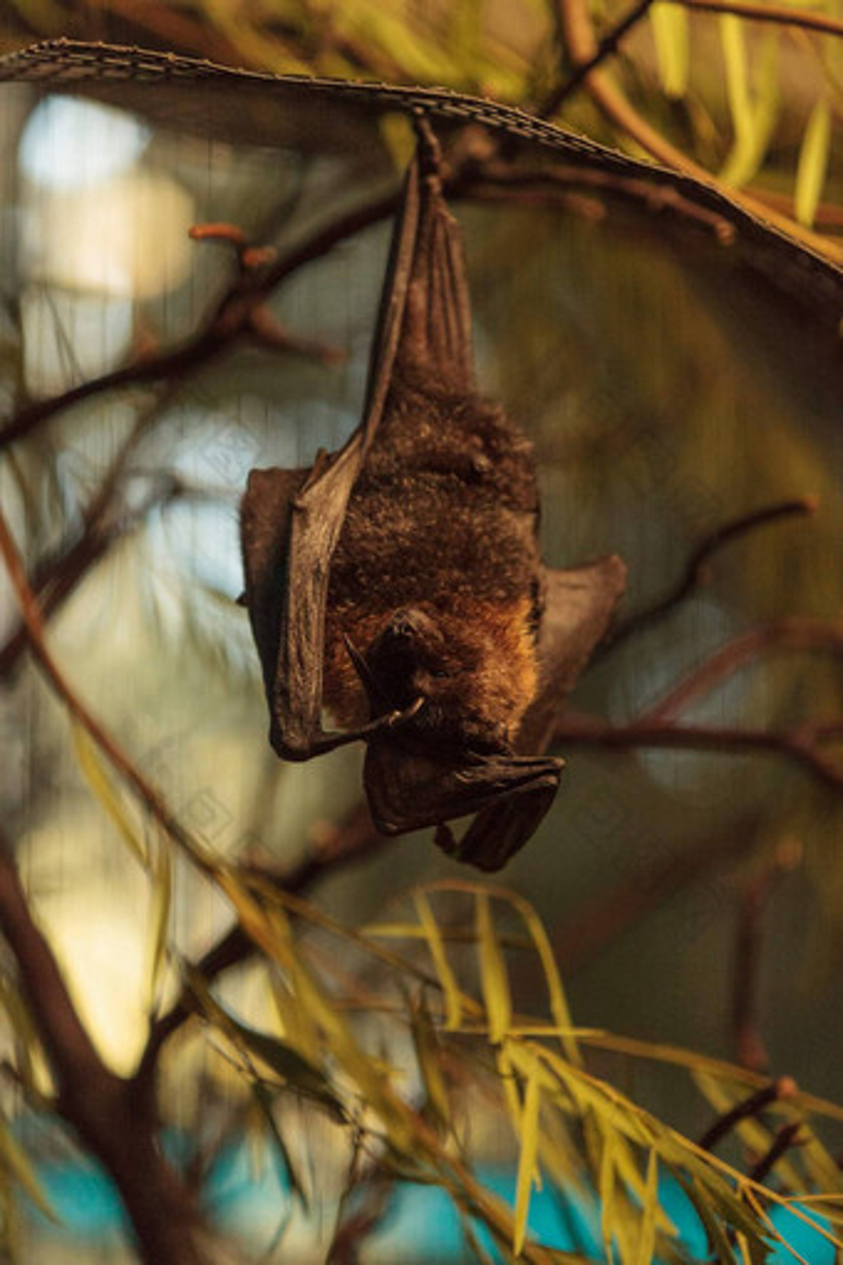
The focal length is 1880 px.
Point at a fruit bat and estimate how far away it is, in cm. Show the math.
Location: (420, 571)
Endpoints: (420, 117), (442, 847)
Apparent size = √((442 - 420)² + (847 - 117)²) = 730 px
Real size ≈ 28.0 cm
Depth = focal length · real size / apparent size = 1880 · 28.0 / 730 = 72.1 cm
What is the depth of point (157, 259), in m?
0.880
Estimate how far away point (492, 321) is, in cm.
103.9
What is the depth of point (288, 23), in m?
0.977
